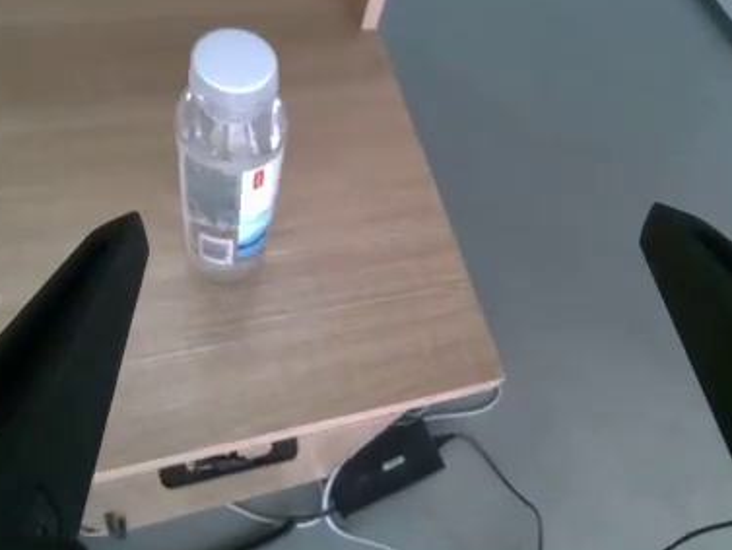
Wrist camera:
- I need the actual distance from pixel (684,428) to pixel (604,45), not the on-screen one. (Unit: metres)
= 1.03
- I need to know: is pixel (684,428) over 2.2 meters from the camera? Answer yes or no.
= No.
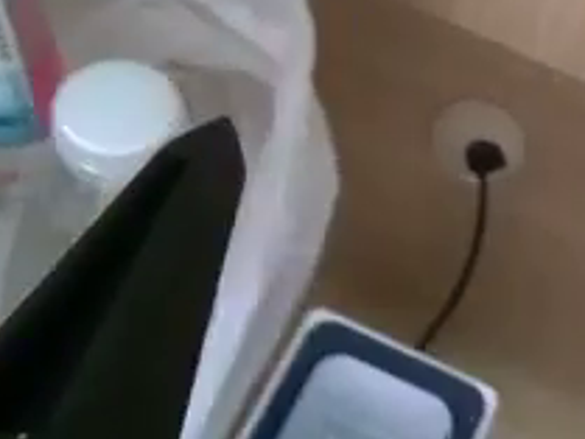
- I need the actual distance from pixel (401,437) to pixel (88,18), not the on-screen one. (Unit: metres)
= 0.25
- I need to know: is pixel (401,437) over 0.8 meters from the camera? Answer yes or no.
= No.
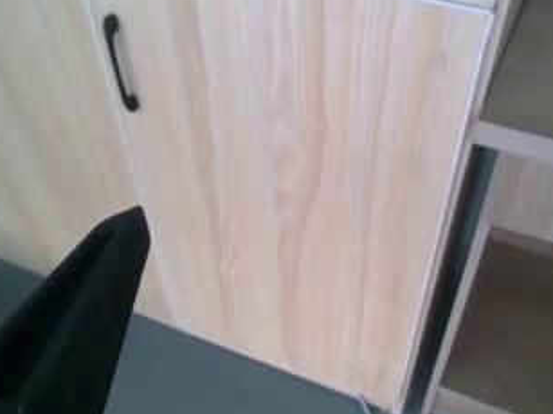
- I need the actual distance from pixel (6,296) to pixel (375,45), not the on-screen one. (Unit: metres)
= 1.06
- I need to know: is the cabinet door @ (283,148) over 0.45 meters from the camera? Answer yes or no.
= Yes.
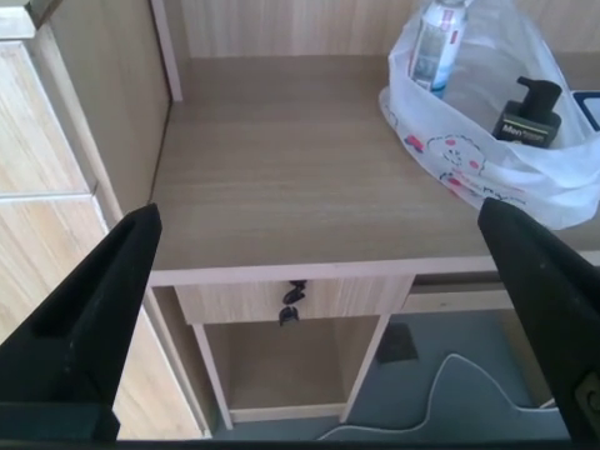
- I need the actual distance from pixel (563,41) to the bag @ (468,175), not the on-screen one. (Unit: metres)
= 0.47
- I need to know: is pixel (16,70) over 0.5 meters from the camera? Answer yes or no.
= No.
